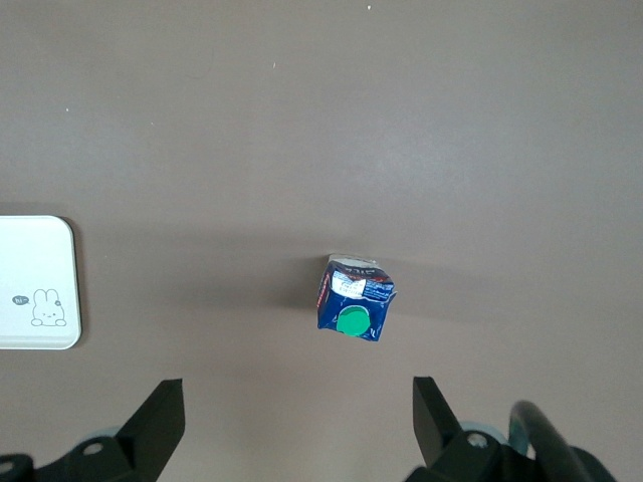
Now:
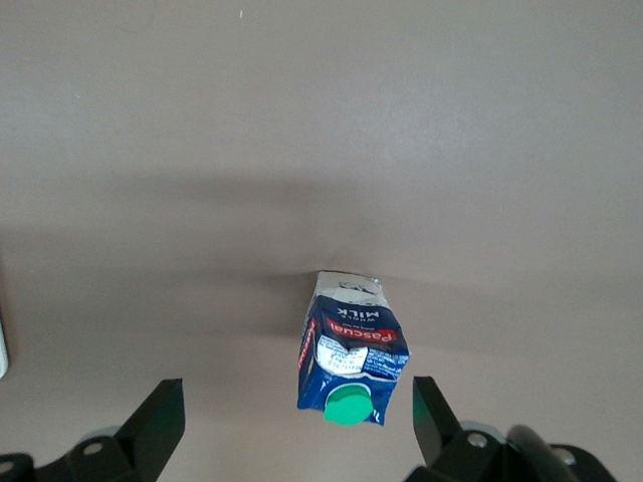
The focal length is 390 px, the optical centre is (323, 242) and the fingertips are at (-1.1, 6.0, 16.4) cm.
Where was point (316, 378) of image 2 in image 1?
[332, 301]
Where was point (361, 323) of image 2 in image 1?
[361, 274]
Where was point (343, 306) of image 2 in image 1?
[348, 267]
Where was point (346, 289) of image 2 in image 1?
[351, 259]
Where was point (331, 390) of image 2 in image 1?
[341, 309]
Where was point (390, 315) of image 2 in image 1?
[382, 273]
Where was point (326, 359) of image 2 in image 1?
[338, 287]
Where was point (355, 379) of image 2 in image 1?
[358, 300]
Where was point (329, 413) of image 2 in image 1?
[340, 324]
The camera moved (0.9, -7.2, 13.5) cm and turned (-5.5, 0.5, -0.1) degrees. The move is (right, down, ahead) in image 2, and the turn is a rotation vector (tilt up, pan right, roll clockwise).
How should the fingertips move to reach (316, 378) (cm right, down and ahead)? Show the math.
Match in image 1: (332, 301)
Lens distortion: small
With the camera's turn undone = (332, 301) rotated by (5.5, -0.5, 0.1) degrees = (328, 263)
Parallax in y = 263 - 378 = -115 px
Pixels from centre = 263 - 242 = 21 px
Depth = (focal length · move down - pixels from centre · move ahead) / parallax = (390 · (-7.2) - 21 · 13.5) / (-115) = (-2808 - 283.5) / (-115) = -3091.5 / (-115) = 26.9 cm
Right of the camera = (x - centre x) · depth / focal length = (316 - 323) · 26.9 / 390 = -0.5 cm
Down from the camera = (y - centre y) · depth / focal length = (378 - 242) · 26.9 / 390 = 9.4 cm
Offset = (right, down, depth) - fingertips = (-0.5, 9.4, 26.9) - (-1.1, 6.0, 16.4) = (0.6, 3.4, 10.5) cm
Between the fingers? no
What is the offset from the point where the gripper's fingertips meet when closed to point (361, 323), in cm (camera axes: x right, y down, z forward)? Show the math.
Match in image 1: (361, 274)
Lens distortion: small
With the camera's turn undone = (361, 274) rotated by (5.5, -0.5, 0.1) degrees = (357, 237)
Parallax in y = 237 - 323 = -86 px
Pixels from centre = 237 - 242 = -5 px
Depth = (focal length · move down - pixels from centre · move ahead) / parallax = (390 · (-7.2) - (-5) · 13.5) / (-86) = (-2808 - (-67.5)) / (-86) = -2740.5 / (-86) = 31.9 cm
Right of the camera = (x - centre x) · depth / focal length = (361 - 323) · 31.9 / 390 = 3.1 cm
Down from the camera = (y - centre y) · depth / focal length = (323 - 242) · 31.9 / 390 = 6.6 cm
Offset = (right, down, depth) - fingertips = (3.1, 6.6, 31.9) - (-1.1, 6.0, 16.4) = (4.2, 0.6, 15.5) cm
Between the fingers? no
